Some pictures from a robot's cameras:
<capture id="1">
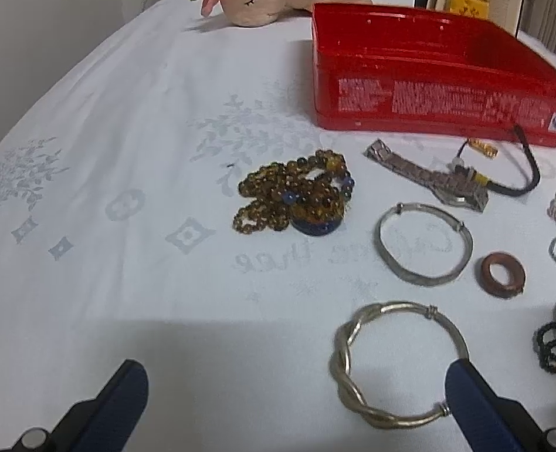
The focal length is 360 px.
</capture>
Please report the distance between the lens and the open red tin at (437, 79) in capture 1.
approx. 24.9 cm
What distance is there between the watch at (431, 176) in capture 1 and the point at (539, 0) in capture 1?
approx. 228.0 cm
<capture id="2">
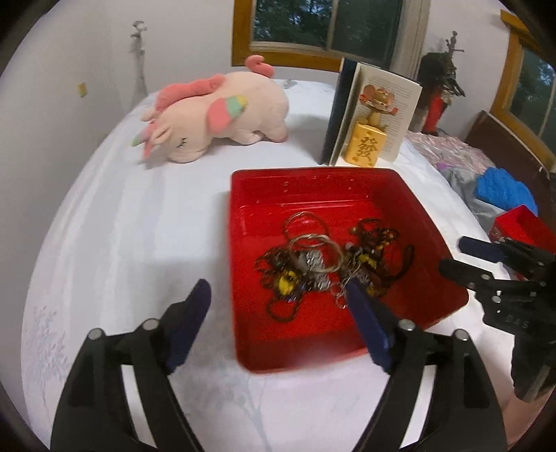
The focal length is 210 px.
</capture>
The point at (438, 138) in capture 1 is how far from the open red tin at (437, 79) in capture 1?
approx. 5.4 cm
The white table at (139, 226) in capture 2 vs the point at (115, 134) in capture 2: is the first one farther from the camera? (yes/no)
no
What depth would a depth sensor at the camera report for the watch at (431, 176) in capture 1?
approx. 24.2 cm
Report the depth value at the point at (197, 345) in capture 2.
approx. 18.7 cm
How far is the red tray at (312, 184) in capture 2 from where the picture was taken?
approx. 30.0 cm
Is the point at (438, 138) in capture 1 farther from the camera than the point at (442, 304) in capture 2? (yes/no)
yes
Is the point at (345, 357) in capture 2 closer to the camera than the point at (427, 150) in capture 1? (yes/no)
yes
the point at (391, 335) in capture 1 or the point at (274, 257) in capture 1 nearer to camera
the point at (391, 335) in capture 1
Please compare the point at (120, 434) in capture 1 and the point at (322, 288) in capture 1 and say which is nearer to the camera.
the point at (120, 434) in capture 1
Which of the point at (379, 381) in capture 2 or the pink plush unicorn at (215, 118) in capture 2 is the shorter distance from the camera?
the point at (379, 381) in capture 2
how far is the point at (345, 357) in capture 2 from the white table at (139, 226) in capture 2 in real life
approx. 31.6 cm
